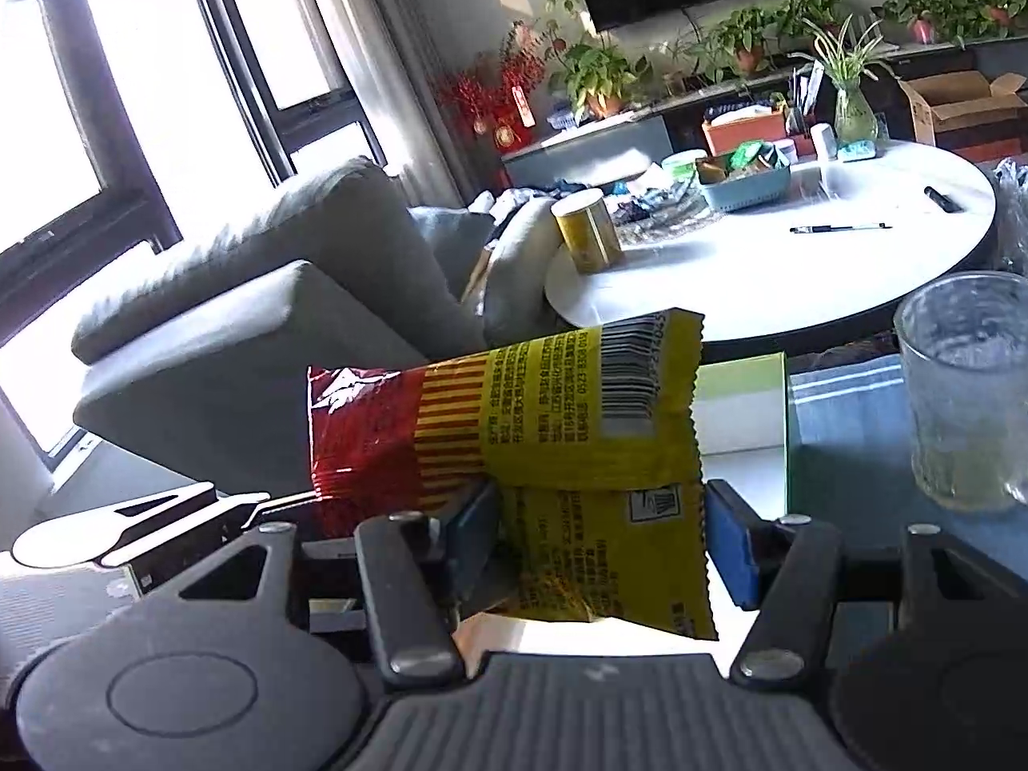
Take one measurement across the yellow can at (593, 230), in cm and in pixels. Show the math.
Real size ≈ 7.5 cm
Edge pixels: (565, 241), (612, 223)
Apparent size = √((612 - 565)² + (241 - 223)²) = 50 px
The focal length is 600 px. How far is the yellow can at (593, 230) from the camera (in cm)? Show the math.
Depth = focal length · real size / apparent size = 600 · 7.5 / 50 = 90.0 cm
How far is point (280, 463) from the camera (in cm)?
68.8
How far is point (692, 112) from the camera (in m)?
2.019
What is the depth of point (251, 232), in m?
0.519
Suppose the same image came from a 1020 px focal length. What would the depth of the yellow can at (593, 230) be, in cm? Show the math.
Depth = focal length · real size / apparent size = 1020 · 7.5 / 50 = 153.0 cm
